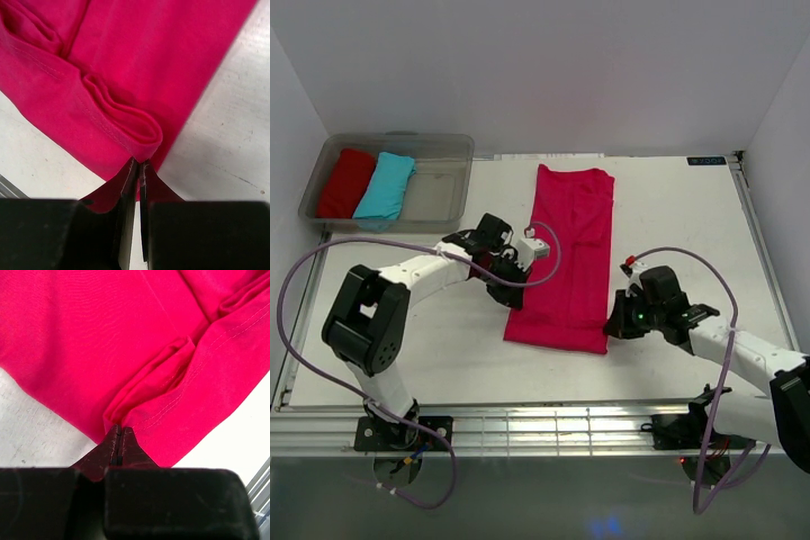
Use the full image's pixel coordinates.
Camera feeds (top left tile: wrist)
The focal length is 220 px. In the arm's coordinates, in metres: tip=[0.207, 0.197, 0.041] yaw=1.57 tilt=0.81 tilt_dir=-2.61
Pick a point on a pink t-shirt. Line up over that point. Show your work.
Pink t-shirt: at (138, 51)
Spot straight below the gripper: (157, 152)
Error right in the image ≈ -0.012 m
Error up in the image ≈ 0.075 m
Image right, in the arm's axes = (cos(yaw), sin(yaw)) = (cos(1.57), sin(1.57)) = (0.001, 1.000)
Image up, in the arm's axes = (-sin(yaw), cos(yaw)) = (-1.000, 0.001)
Move = error right × image right + error up × image up = -0.012 × (0.001, 1.000) + 0.075 × (-1.000, 0.001) = (-0.075, -0.012) m
Target = tip + move = (0.207, 0.197) + (-0.075, -0.012) = (0.132, 0.185) m
Distance to move = √((-0.075)² + (-0.012)²) = 0.076 m
Lined up before the move (within 0.02 m)? 0.076 ≥ 0.02, so no
